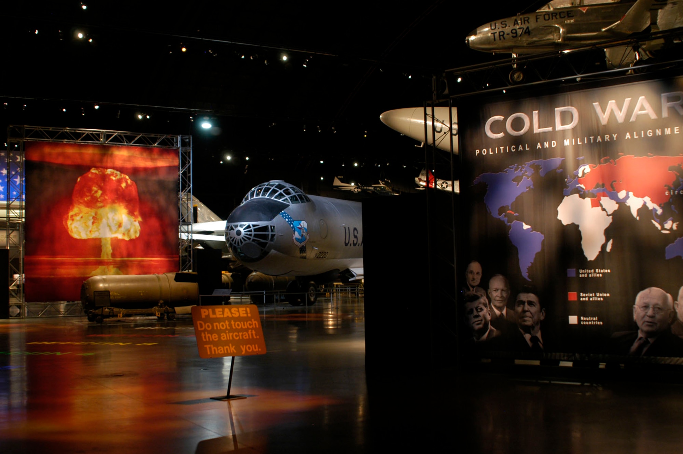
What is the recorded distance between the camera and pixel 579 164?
884 cm

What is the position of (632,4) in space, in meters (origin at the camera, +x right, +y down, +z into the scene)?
(5.38, -4.12, 11.20)

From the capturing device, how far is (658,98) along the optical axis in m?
8.39

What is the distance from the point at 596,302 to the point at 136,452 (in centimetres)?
638

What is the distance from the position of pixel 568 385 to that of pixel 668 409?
1.61 meters

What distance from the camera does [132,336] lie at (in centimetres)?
1606

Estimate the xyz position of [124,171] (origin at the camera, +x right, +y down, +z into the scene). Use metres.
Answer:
(-9.14, -2.35, 25.50)

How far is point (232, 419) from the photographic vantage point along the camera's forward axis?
618 cm

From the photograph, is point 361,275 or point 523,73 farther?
point 361,275

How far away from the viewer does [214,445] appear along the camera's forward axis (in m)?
5.18

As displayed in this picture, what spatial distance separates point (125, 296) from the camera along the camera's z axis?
68.3 feet

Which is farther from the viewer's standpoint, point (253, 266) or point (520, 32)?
point (253, 266)

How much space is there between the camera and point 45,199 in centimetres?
2403

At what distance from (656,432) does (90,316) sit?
19148 mm

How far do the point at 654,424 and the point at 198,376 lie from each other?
20.0ft

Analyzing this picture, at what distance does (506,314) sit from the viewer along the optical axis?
909 centimetres

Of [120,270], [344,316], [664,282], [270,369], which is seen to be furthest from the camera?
[120,270]

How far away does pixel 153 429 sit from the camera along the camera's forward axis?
5746 millimetres

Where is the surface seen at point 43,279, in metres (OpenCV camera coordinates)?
(-11.56, 2.02, 23.52)

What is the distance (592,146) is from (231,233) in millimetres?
14912

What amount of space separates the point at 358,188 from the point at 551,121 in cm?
3199

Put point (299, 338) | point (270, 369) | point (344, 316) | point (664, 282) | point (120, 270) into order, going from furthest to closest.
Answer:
1. point (120, 270)
2. point (344, 316)
3. point (299, 338)
4. point (270, 369)
5. point (664, 282)

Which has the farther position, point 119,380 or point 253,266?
point 253,266
